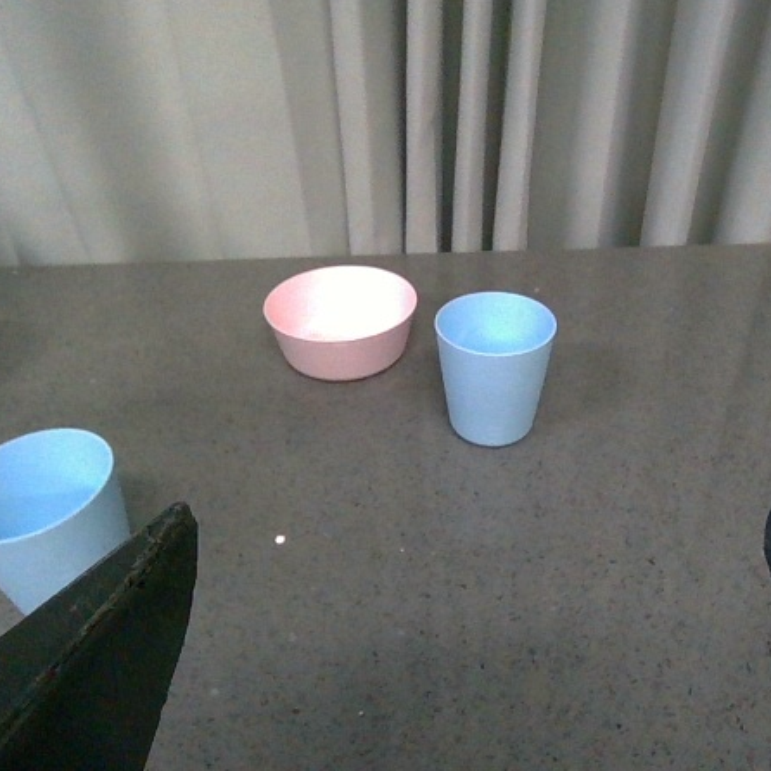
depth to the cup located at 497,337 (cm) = 46.8
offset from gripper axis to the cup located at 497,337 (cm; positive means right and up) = (4.1, -14.9)
